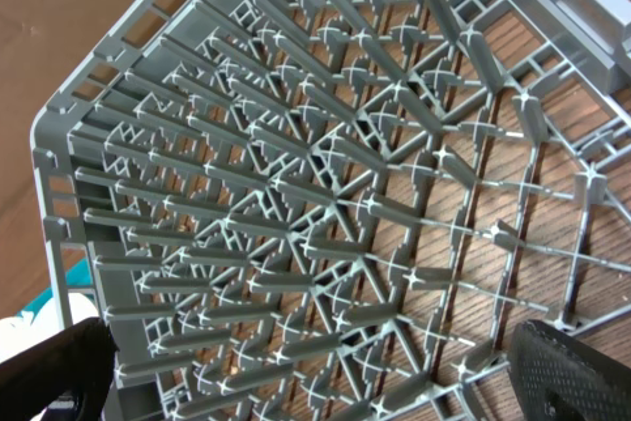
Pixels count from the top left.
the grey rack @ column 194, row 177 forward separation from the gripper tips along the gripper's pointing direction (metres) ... 0.349
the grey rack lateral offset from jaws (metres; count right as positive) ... -0.129
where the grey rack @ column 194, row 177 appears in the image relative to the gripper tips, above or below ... above
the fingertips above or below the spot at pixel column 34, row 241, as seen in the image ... below
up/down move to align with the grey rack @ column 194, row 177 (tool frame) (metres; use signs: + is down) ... 0.110
